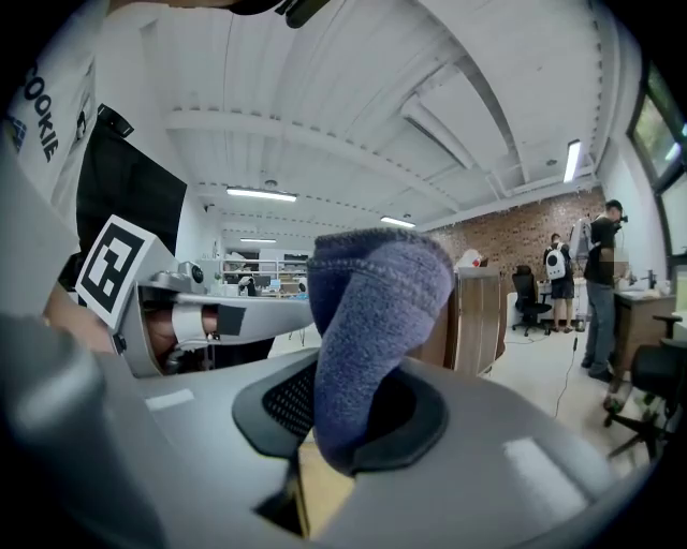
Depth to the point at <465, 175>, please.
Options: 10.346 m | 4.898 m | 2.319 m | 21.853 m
2.319 m
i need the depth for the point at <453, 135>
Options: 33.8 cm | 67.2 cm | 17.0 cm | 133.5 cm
133.5 cm
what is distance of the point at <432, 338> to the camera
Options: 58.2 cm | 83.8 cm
83.8 cm
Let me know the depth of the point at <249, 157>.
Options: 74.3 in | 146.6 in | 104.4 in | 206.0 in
74.3 in
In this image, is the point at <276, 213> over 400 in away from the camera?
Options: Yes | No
No
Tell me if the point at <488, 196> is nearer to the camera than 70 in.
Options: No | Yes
No
